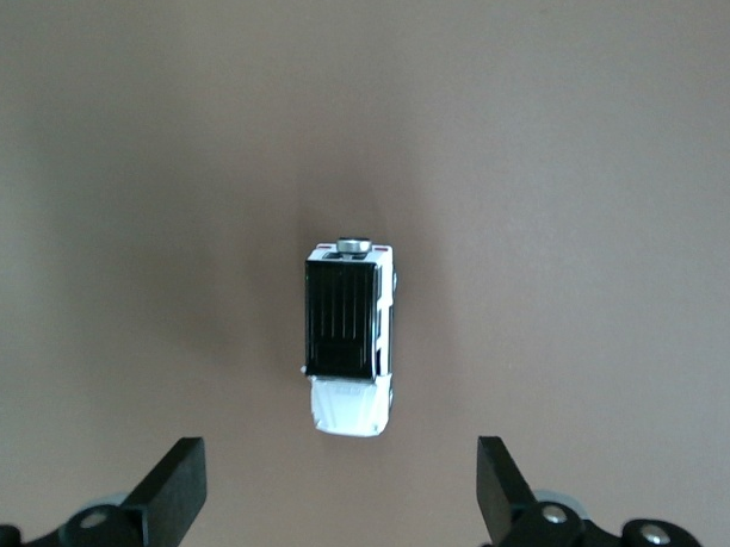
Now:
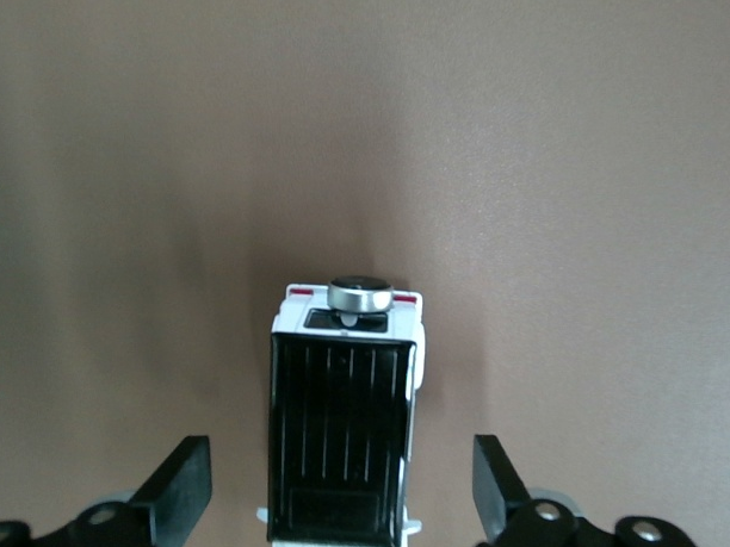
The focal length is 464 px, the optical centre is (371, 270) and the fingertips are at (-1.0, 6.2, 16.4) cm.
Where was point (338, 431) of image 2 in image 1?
[339, 310]
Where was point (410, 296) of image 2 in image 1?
[384, 247]
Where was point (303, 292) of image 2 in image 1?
[325, 247]
